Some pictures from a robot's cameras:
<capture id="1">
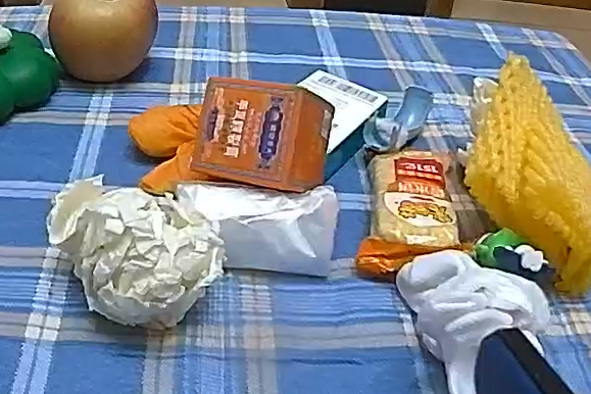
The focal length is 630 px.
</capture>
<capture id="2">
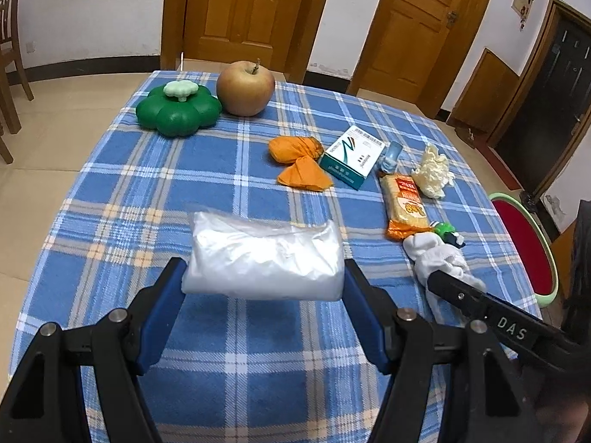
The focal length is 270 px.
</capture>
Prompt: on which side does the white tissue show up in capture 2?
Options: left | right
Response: right

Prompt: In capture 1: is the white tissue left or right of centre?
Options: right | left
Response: left

